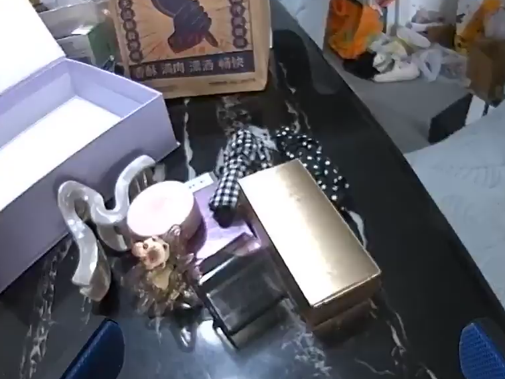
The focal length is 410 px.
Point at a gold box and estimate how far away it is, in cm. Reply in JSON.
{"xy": [328, 271], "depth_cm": 22.2}
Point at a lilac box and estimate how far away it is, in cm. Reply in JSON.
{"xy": [3, 118], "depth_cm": 39.6}
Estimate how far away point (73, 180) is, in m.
0.294
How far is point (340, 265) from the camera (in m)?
0.225
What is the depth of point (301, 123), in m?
0.389
